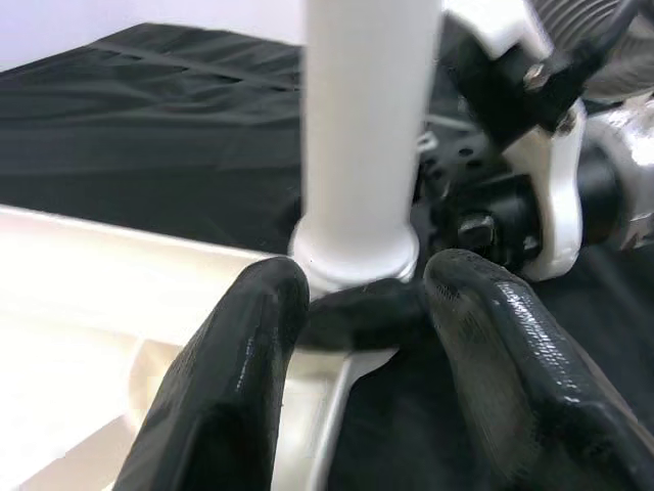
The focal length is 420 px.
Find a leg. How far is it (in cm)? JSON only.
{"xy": [363, 134], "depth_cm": 14.1}
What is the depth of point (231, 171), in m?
0.352
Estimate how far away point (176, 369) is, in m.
0.066
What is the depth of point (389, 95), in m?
0.134
